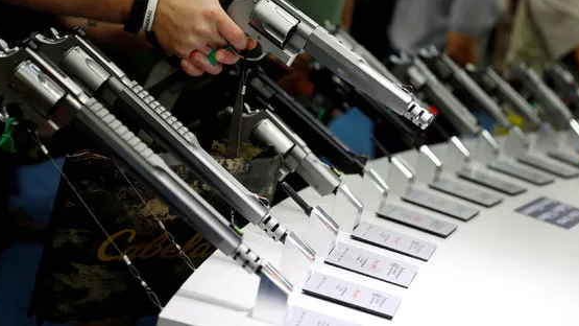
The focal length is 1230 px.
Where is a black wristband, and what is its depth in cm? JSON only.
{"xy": [139, 5], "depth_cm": 147.0}
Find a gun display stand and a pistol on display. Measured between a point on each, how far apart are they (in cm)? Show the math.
Gun display stand: pixel (296, 259), depth ≈ 140.2 cm
Pistol on display: pixel (111, 136), depth ≈ 126.7 cm
Gap in the image plane ≈ 24.1 cm
Depth gap = 140.2 - 126.7 = 13.5 cm
Distance = √(gap in the image plane² + depth gap²) = √(24.1² + 13.5²) = 27.6 cm
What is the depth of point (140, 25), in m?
1.483
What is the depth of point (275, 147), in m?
1.536
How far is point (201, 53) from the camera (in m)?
1.463
